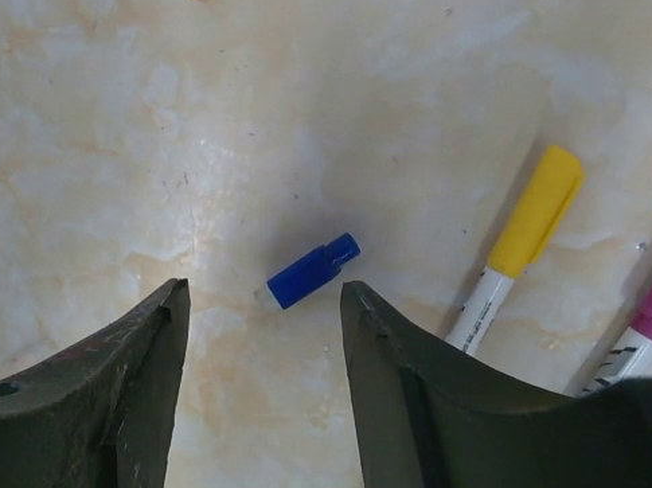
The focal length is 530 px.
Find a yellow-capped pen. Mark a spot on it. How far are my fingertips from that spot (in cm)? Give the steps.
Where the fingertips would meet: pixel (266, 296), depth ≈ 14.9 cm
Yellow-capped pen: pixel (553, 187), depth ≈ 15.9 cm
Ahead = object depth − fingertip depth = 15.9 − 14.9 = 1.0 cm
Right of the fingertips ≈ 8.7 cm
Down from the fingertips ≈ -3.1 cm
Distance = √(ahead² + right² + down²) = √(1.0² + 8.7² + (-3.1)²) = 9.3 cm
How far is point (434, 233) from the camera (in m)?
0.180
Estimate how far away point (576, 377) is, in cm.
17.0
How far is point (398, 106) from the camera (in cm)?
18.0
